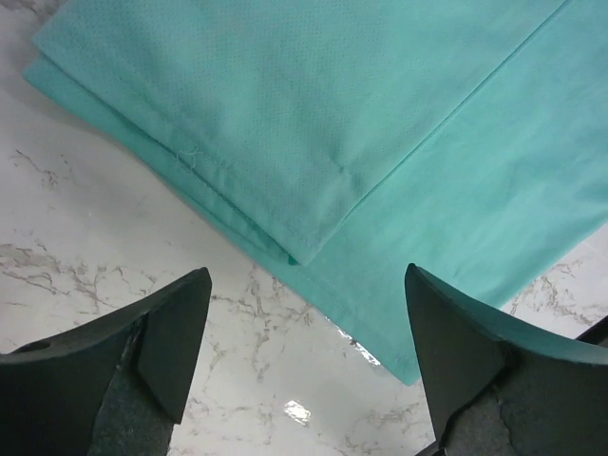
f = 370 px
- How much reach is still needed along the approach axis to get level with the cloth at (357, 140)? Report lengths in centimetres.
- 7 centimetres
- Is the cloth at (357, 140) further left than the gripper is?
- no
